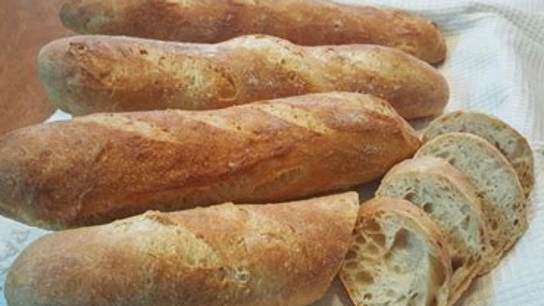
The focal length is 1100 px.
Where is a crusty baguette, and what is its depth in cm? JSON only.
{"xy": [191, 158], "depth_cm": 83.0}
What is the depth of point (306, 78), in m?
0.959
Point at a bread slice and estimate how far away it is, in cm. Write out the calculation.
Location: (444, 211)
Opposite edges: (412, 159), (478, 268)
Span in the image = √((478 - 412)² + (268 - 159)²) = 127 px
True span ≈ 9.5 cm
Depth = focal length · true span / span in the image = 1100 · 9.5 / 127 = 82.3 cm
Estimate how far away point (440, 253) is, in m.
0.779
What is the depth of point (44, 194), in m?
0.802
